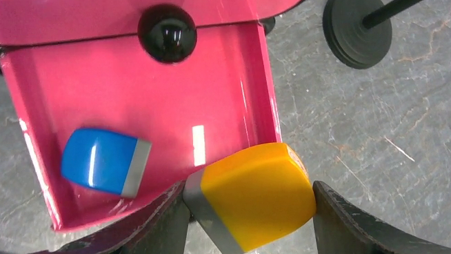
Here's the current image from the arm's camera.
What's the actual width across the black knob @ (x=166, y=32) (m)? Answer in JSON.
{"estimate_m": 0.029}
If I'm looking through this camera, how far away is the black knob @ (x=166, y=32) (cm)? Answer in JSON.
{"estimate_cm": 14.8}
